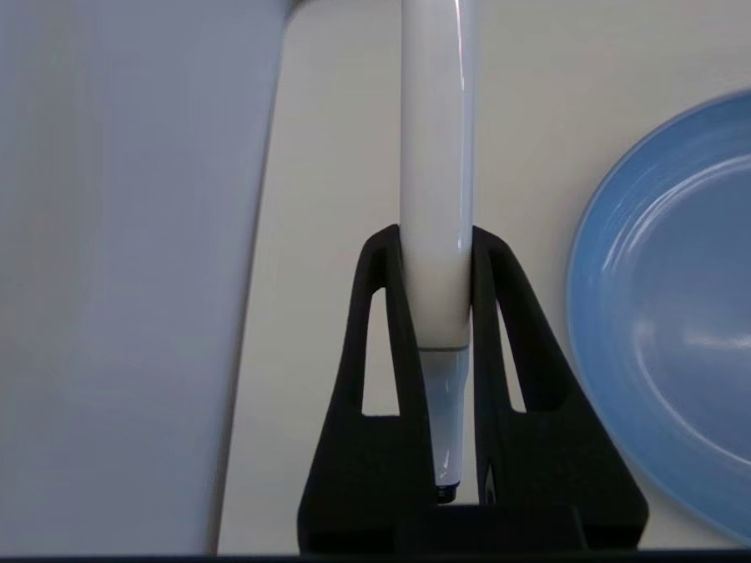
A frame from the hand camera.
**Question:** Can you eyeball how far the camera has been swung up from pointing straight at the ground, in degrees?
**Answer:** ~23 deg.

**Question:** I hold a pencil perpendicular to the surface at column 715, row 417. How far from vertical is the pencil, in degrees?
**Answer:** ~7 deg.

